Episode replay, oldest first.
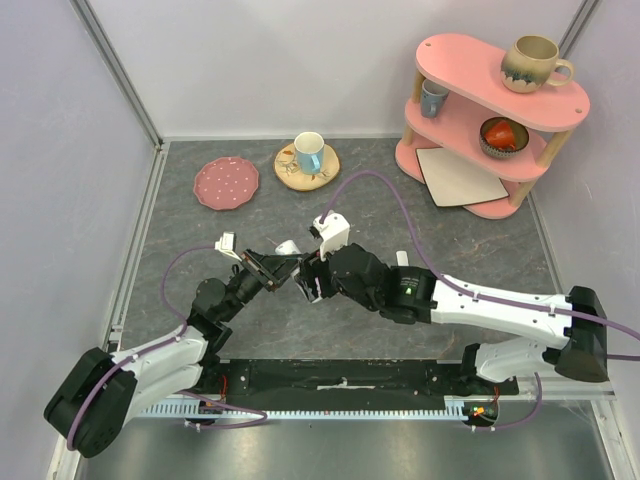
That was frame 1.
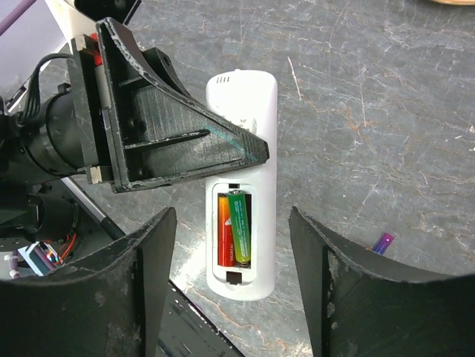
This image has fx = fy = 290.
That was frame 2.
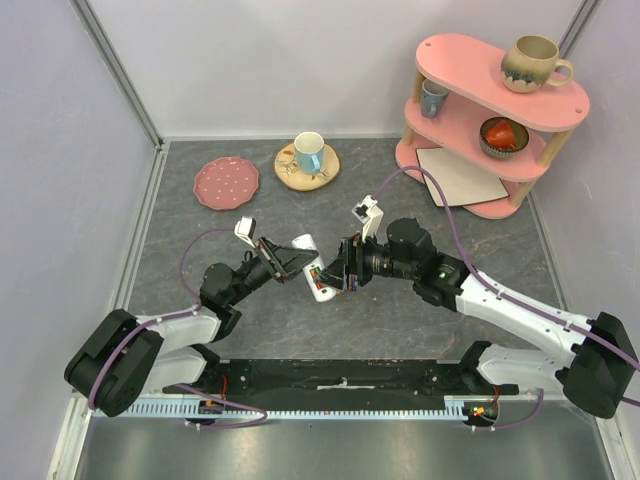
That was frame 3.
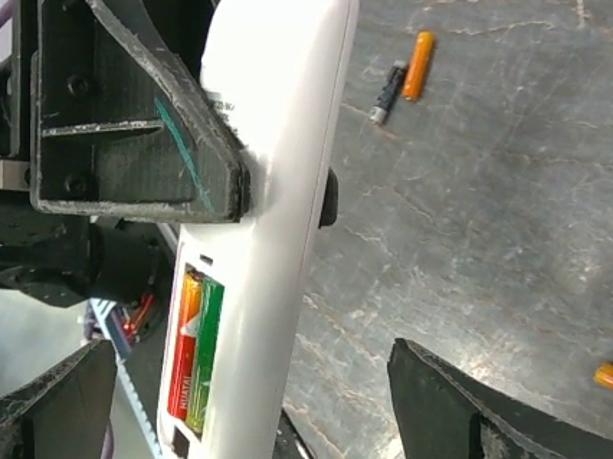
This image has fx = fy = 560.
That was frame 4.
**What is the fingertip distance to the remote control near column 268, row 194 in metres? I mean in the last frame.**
0.044

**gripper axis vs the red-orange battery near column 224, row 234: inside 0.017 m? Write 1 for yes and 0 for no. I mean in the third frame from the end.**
0

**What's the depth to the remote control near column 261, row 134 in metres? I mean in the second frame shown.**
0.170

